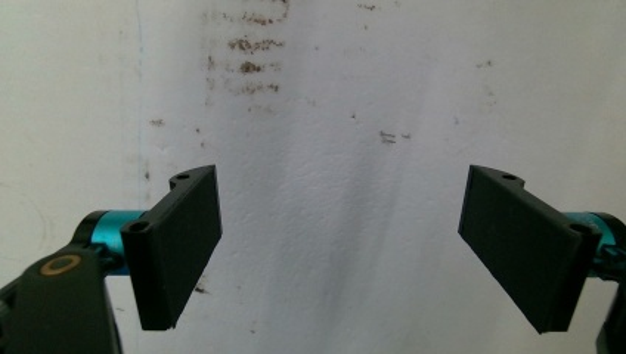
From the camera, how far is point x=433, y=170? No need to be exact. Approximately 17 cm
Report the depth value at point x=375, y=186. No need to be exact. Approximately 17 cm
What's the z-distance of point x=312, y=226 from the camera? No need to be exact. Approximately 18 cm
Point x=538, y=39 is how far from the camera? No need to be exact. Approximately 15 cm
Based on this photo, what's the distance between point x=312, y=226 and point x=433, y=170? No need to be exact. Approximately 7 cm
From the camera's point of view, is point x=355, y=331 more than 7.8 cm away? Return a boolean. True
